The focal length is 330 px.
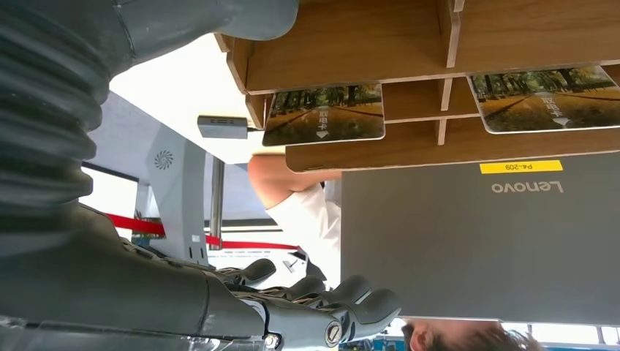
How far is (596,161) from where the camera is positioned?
319 mm

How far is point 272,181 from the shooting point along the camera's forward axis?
2.058 ft

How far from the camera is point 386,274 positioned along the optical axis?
315 mm

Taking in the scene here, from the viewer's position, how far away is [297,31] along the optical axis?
0.18m

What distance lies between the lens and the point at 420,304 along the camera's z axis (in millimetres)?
298

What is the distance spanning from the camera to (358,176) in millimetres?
366
